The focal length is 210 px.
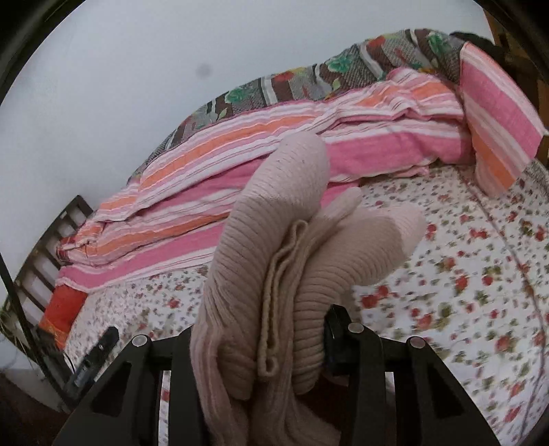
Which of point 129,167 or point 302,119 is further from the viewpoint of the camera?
point 129,167

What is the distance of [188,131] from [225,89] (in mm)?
173

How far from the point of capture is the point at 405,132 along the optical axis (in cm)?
31.3

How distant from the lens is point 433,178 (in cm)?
35.3

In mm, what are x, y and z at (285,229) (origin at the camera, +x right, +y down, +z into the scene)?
(3, -2, 91)

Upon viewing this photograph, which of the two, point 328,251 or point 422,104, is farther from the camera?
point 422,104

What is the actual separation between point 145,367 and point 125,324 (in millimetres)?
495

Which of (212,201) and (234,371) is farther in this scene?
(212,201)

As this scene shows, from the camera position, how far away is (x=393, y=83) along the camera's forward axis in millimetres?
315

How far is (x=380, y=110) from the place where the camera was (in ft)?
1.039

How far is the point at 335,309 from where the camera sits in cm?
9.1

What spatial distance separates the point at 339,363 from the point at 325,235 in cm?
5.9

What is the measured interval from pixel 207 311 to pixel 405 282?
10.04 inches

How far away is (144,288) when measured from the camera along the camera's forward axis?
0.461 meters

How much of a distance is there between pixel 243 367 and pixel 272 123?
43.1cm

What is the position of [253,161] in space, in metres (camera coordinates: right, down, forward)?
(-0.049, -0.141, 0.395)

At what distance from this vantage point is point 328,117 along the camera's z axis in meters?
0.355

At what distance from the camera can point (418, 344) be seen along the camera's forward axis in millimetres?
61

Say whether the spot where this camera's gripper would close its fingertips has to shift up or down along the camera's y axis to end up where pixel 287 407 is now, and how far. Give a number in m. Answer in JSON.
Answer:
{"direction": "down", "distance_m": 0.030}

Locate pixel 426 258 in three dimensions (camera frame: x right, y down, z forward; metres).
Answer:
(0.208, 0.035, 0.245)

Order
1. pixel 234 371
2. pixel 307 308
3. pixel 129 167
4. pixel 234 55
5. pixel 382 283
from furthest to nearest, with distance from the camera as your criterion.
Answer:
pixel 129 167
pixel 234 55
pixel 382 283
pixel 307 308
pixel 234 371

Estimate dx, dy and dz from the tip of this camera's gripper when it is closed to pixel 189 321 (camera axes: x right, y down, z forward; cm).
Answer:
(-16.2, 12.1, 20.4)

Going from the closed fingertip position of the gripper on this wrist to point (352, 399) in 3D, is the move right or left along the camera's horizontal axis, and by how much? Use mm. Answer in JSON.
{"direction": "right", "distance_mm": 20}

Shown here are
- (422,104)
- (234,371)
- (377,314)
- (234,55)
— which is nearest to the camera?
(234,371)

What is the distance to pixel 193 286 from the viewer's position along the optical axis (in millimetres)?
402

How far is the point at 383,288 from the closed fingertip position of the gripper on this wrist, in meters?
0.183

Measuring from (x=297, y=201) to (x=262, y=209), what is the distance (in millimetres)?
18
